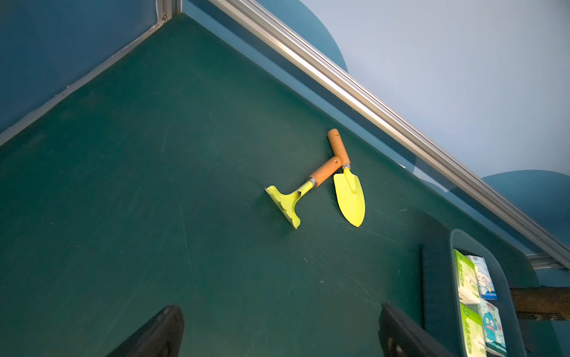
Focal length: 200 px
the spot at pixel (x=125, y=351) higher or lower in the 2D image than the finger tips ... lower
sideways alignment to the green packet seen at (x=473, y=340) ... 294 mm to the right
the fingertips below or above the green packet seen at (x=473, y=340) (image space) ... above
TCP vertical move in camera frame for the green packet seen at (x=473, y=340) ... down
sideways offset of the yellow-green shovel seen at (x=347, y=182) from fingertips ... 119 mm to the right
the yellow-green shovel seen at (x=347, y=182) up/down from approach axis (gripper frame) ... 65 mm down
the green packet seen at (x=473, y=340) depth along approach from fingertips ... 111 mm
